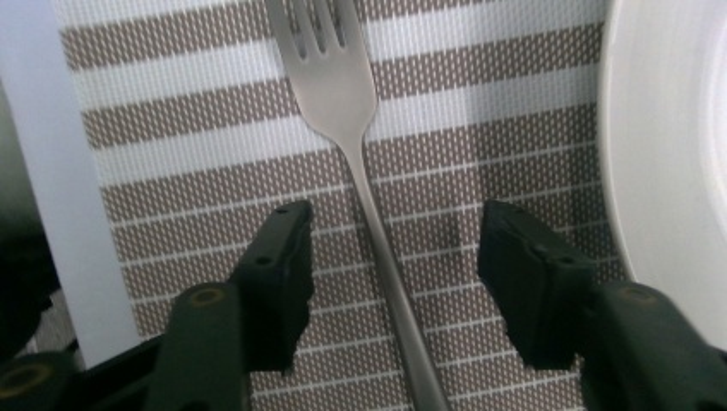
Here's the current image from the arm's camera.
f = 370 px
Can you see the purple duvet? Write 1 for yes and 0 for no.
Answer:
0
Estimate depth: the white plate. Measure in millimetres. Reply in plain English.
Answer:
Depth: 87 millimeters.
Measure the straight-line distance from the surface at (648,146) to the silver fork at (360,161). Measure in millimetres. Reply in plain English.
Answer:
The distance is about 70 millimeters.
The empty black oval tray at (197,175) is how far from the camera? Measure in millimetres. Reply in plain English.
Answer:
The camera can't see the empty black oval tray from here.
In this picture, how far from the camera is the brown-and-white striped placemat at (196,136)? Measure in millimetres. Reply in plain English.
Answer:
110 millimeters from the camera.
